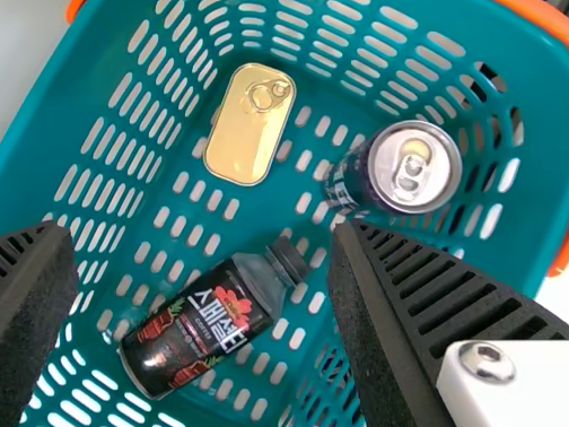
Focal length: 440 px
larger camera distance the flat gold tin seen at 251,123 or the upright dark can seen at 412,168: The flat gold tin.
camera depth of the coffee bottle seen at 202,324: 0.34 meters.
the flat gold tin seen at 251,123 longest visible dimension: 0.10 meters.
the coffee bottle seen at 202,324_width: 0.06 meters.
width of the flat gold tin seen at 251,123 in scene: 0.06 meters.
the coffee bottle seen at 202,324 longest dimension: 0.16 meters.
